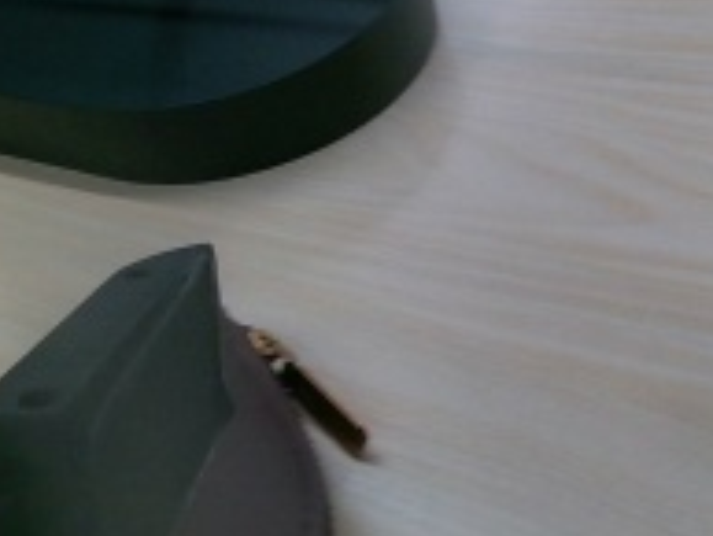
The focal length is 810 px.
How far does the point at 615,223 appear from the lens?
209mm

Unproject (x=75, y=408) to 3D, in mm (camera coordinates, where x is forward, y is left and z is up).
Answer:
(69, 23, -11)

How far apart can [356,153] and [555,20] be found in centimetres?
9.2

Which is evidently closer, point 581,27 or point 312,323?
point 312,323

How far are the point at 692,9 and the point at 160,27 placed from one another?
0.205m

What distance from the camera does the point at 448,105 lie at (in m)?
0.259

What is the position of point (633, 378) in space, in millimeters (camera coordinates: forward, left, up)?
(177, -63, -25)

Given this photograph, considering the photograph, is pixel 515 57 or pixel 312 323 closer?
pixel 312 323

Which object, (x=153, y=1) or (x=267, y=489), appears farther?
(x=153, y=1)

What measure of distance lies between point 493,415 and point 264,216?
0.320ft

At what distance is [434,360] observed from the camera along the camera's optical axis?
194 millimetres

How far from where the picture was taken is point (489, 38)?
0.280m

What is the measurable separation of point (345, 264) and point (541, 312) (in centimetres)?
5.6

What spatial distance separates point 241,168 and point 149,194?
0.031 metres

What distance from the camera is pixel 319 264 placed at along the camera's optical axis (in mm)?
223

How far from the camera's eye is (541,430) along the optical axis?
0.174 metres

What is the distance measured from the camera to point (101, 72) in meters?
0.315

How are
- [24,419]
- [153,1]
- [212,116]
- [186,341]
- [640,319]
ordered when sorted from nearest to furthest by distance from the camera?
1. [24,419]
2. [186,341]
3. [640,319]
4. [212,116]
5. [153,1]

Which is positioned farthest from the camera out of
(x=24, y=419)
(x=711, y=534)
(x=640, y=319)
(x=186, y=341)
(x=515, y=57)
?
(x=515, y=57)

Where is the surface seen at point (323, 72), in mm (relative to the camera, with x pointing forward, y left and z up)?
(241, 9, 59)

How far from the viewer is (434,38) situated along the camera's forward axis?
0.921 ft

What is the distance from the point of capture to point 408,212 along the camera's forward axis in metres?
0.229

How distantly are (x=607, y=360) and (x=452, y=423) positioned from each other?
39 millimetres
